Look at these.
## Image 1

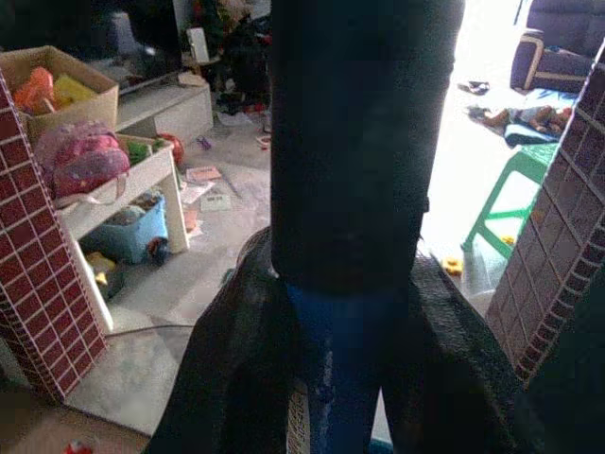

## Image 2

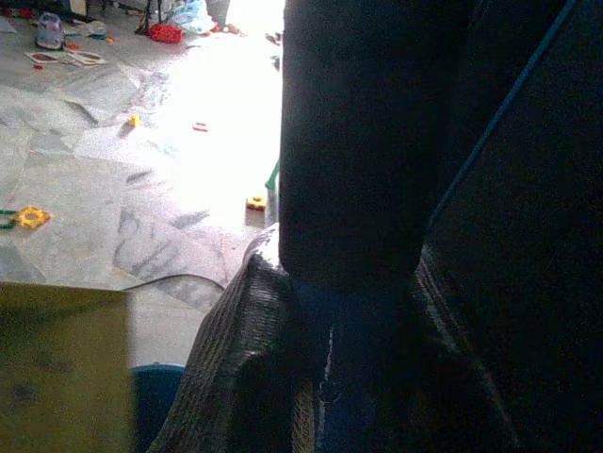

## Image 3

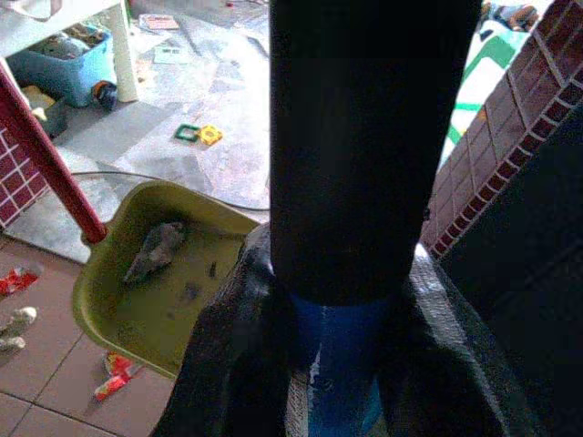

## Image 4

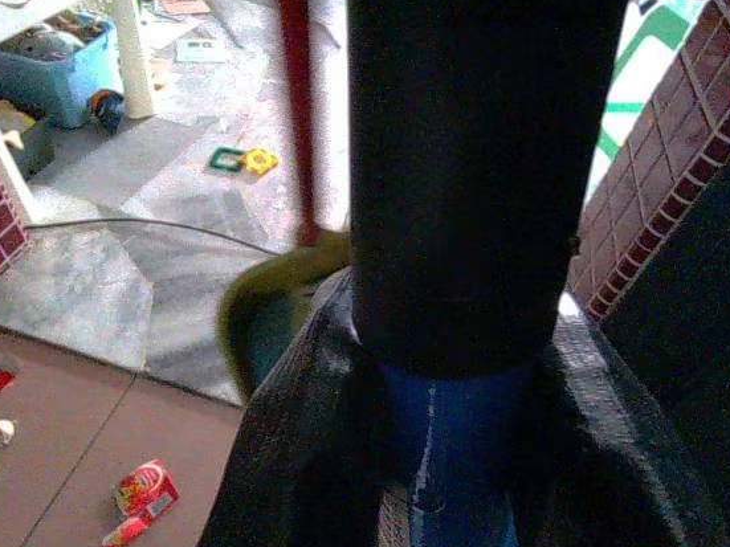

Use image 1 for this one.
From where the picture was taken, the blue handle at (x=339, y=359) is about 0.071 m away.
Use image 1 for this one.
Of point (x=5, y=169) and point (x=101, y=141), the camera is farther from point (x=101, y=141).
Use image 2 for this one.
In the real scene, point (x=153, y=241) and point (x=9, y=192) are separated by 0.438 m, point to point.
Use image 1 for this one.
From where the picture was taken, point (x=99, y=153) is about 0.969 m away.
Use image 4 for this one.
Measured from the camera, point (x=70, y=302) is 0.962 m away.
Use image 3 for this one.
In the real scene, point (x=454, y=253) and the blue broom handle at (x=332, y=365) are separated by 0.534 m, point to point.
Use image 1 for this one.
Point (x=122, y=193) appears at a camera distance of 1.022 m.
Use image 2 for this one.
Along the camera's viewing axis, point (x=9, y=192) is 1.118 m out.
